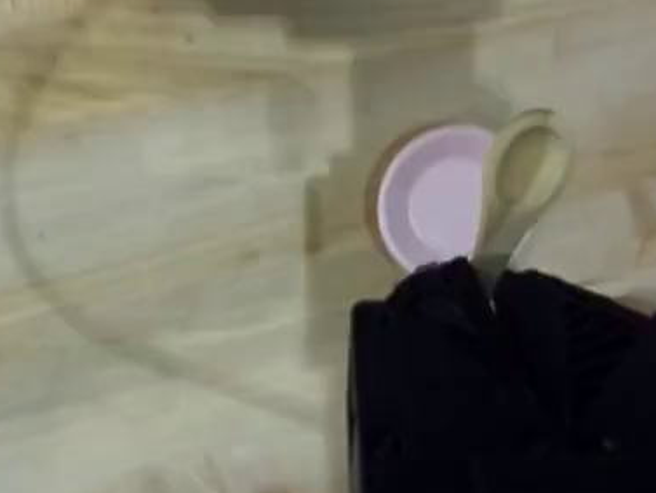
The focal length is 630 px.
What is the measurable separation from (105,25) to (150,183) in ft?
0.250

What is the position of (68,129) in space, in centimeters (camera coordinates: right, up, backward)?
(-12.4, 5.6, -30.5)

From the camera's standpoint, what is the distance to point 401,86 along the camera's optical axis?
311 mm

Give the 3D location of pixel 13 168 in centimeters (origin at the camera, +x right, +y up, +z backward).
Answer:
(-15.2, 3.8, -30.7)

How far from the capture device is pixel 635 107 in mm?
321

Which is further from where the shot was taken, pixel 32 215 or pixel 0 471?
pixel 0 471

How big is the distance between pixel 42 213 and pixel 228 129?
0.100 m

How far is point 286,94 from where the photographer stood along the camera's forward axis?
1.012 feet

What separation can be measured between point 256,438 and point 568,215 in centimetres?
20.4

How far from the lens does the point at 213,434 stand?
1.122 feet

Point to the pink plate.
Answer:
(434, 194)

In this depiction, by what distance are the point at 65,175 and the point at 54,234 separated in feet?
0.099

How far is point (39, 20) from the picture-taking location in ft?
0.966

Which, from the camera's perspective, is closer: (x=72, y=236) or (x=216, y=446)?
(x=72, y=236)

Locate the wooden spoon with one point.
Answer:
[521,192]

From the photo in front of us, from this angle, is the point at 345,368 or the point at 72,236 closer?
the point at 72,236

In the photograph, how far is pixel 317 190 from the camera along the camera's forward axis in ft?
1.047

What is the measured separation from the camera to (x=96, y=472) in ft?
1.122

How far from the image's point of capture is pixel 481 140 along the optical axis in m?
0.309
